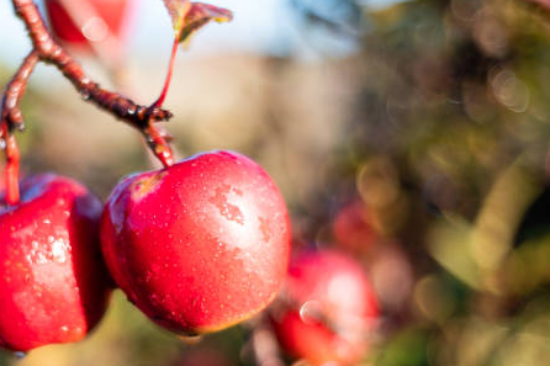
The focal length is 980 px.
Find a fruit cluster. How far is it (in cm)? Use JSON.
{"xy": [142, 242], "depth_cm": 30.3}
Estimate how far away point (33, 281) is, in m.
0.323
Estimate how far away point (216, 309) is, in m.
0.309
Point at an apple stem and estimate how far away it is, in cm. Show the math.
Location: (11, 170)
Edge pixels: (10, 133), (12, 205)
Span in pixels = √((12 − 10)² + (205 − 133)²) = 72 px
Physical span ≈ 2.4 cm
Depth = focal length × physical span ÷ span in pixels = 980 × 2.4 ÷ 72 = 32.7 cm
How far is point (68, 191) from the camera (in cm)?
33.9
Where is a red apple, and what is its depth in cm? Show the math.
Location: (199, 242)
Edge pixels: (102, 252), (287, 229)
Span in pixels = √((287 − 102)² + (252 − 229)²) = 186 px
Physical span ≈ 5.8 cm
Depth = focal length × physical span ÷ span in pixels = 980 × 5.8 ÷ 186 = 30.6 cm
